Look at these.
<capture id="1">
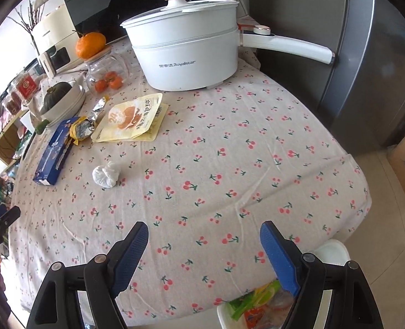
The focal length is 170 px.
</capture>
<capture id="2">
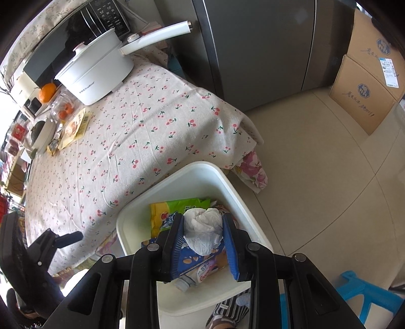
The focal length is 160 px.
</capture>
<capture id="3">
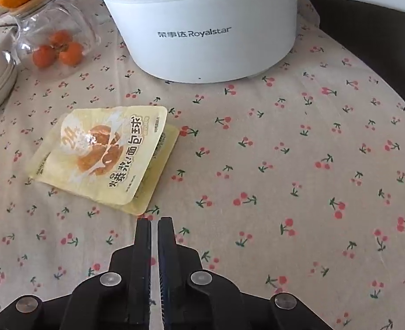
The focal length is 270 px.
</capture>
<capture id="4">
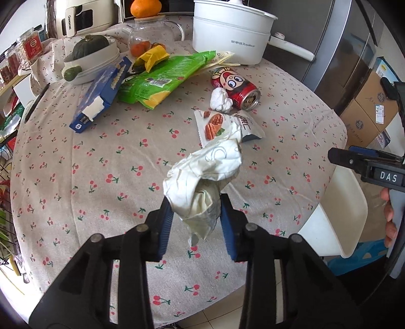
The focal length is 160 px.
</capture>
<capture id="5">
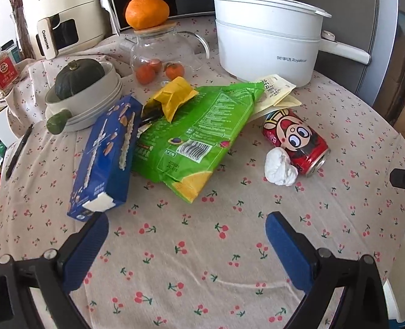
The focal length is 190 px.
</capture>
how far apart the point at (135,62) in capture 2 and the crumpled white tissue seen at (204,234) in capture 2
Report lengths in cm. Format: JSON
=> {"answer_cm": 58.8}
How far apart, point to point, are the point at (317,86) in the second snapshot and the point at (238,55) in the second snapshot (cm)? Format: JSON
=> {"answer_cm": 56.3}
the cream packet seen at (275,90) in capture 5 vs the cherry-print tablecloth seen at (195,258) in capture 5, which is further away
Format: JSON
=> {"answer": "cream packet"}
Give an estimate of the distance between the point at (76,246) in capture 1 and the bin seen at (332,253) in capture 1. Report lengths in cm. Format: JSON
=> {"answer_cm": 41.1}
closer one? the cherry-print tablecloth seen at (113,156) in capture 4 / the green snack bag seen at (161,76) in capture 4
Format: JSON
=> {"answer": "cherry-print tablecloth"}
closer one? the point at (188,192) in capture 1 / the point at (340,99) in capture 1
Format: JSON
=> {"answer": "point at (188,192) in capture 1"}
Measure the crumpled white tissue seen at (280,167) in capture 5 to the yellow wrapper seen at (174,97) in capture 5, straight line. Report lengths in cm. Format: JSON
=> {"answer_cm": 15.4}
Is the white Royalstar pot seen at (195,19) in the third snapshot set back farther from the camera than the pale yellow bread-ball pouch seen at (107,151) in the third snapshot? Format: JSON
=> {"answer": false}
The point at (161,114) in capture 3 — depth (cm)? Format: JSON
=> {"answer_cm": 23.3}
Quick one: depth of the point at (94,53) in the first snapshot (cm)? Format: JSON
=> {"answer_cm": 29.3}
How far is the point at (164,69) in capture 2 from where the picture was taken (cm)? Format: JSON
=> {"answer_cm": 32.6}
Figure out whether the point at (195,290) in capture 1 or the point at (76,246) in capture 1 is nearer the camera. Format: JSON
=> {"answer": "point at (195,290) in capture 1"}
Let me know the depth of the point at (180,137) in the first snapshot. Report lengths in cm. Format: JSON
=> {"answer_cm": 26.6}
